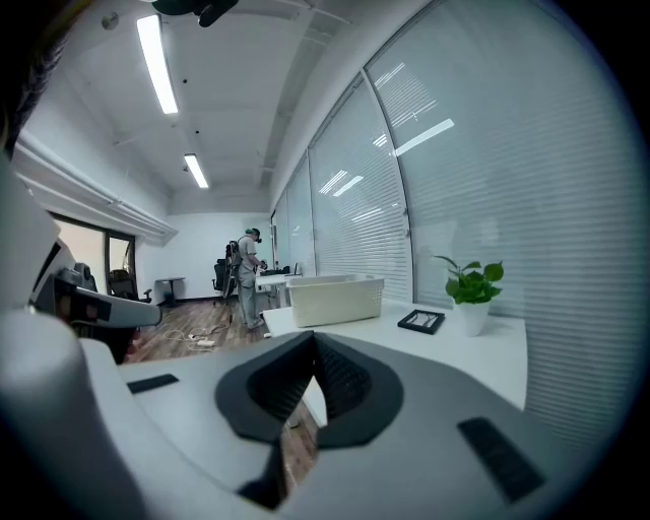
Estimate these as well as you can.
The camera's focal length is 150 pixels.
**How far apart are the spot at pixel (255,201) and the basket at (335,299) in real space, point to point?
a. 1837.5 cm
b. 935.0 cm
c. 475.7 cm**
c.

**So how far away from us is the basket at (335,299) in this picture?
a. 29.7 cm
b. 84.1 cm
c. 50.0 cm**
c.

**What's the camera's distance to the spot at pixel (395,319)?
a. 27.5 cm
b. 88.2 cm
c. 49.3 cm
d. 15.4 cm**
c.

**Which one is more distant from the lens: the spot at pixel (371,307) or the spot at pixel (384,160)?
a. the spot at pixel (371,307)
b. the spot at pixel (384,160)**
b.

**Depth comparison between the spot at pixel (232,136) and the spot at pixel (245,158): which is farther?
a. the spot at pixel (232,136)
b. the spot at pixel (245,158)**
b.

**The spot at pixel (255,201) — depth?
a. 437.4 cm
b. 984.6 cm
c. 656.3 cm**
a.

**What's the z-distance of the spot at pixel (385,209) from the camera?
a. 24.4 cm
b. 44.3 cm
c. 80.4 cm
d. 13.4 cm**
c.

